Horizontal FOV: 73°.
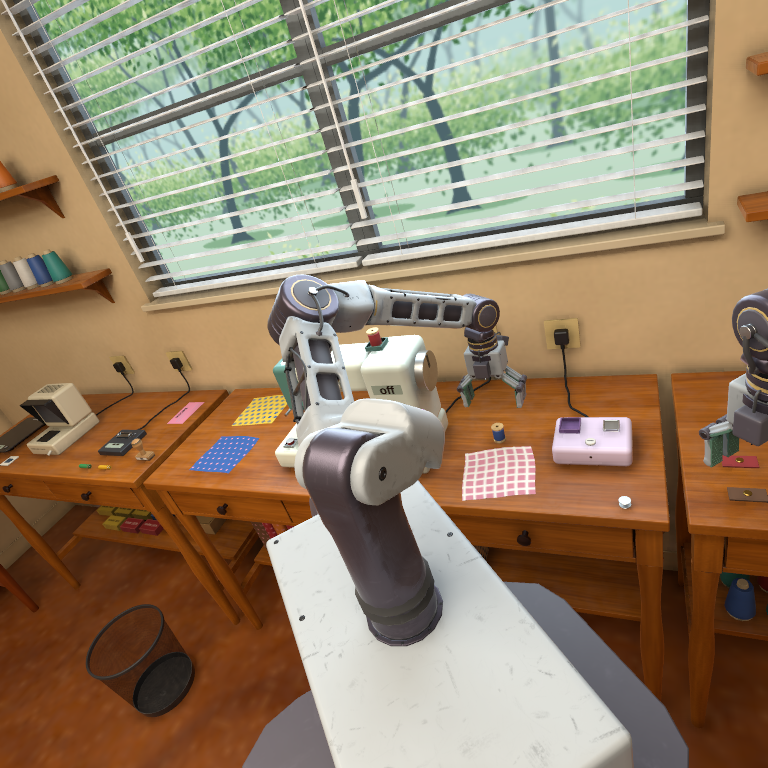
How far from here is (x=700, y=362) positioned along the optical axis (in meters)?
1.289

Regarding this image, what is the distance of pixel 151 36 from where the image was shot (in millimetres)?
3982

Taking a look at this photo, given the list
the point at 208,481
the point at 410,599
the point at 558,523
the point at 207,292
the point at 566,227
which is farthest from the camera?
the point at 207,292

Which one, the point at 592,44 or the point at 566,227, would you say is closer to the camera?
the point at 566,227

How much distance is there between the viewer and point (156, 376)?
2.092 metres

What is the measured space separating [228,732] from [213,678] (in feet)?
0.720

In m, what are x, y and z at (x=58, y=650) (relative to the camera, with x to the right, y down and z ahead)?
(-1.345, 1.101, 2.150)

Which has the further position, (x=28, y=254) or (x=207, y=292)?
(x=28, y=254)

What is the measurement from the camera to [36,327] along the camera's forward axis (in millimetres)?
2189

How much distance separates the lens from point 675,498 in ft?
5.076

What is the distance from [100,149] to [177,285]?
0.473 m

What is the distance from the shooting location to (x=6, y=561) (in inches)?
106.81

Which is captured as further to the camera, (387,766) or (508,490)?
(508,490)

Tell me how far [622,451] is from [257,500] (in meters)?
0.931

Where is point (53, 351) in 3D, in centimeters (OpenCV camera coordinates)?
(-142.7, -14.0, 224.6)

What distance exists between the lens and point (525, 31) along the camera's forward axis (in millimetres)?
3155

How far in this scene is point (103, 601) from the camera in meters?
2.318

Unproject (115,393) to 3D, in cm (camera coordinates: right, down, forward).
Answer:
(-115.3, 4.1, 223.6)

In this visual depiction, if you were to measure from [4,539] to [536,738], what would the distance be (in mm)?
3205

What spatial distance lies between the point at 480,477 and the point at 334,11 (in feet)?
11.656

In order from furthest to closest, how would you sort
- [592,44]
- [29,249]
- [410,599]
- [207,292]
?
[592,44], [29,249], [207,292], [410,599]

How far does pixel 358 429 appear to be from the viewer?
392mm

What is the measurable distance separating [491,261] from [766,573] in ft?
2.828
